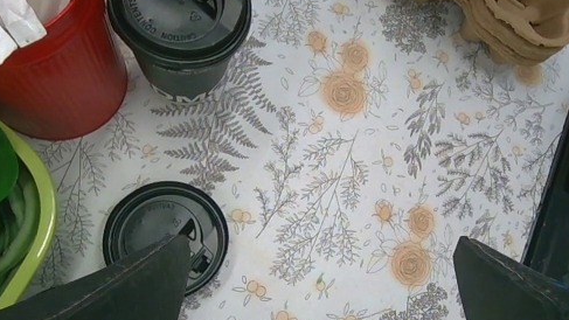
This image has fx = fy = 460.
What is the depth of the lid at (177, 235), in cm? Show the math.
Actual size ≈ 9.1 cm
Edges: (112, 210), (224, 254)
Size in pixels = sqrt((224 - 112)^2 + (254 - 210)^2) = 120 px
Distance = focal length * actual size / size in pixels = 460 * 9.1 / 120 = 34.9 cm
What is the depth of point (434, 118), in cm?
45.8
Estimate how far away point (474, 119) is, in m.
0.472
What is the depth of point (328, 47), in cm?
43.9
